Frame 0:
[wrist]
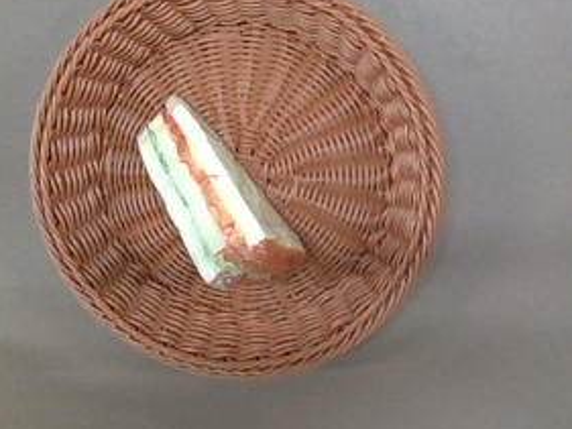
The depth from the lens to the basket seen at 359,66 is fifty-seven centimetres.
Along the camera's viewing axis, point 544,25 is fifty-seven centimetres out.
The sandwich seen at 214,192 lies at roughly fifty-two centimetres from the camera.
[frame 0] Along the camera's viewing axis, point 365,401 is sixty-four centimetres out.
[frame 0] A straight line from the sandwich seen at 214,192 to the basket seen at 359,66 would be fourteen centimetres long.
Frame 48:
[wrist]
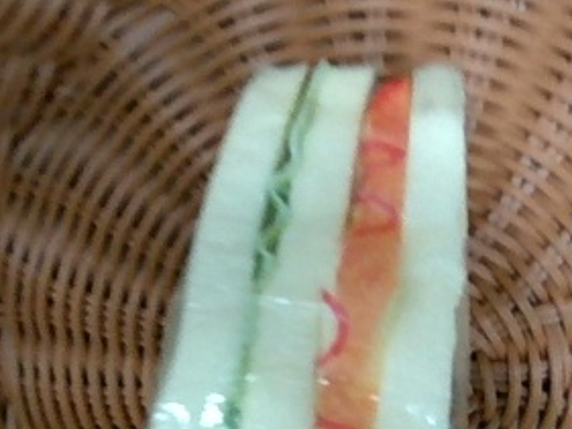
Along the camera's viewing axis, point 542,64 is eighteen centimetres out.
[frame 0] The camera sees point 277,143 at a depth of fifty-nine centimetres.
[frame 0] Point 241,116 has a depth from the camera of fifty-nine centimetres.
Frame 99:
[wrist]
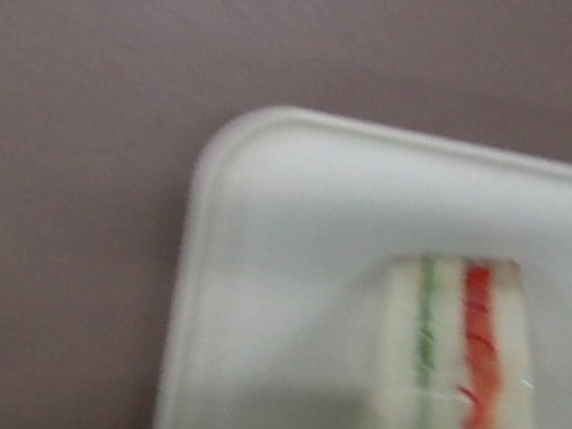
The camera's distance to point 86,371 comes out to thirty-one centimetres.
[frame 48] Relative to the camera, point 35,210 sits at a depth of twenty-one centimetres.
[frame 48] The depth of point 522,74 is eighteen centimetres.
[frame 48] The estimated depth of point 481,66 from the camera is eighteen centimetres.
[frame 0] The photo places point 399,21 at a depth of fifty-eight centimetres.
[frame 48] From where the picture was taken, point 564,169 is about eighteen centimetres away.
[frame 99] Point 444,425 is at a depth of twenty-five centimetres.
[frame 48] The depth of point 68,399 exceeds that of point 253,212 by six centimetres.
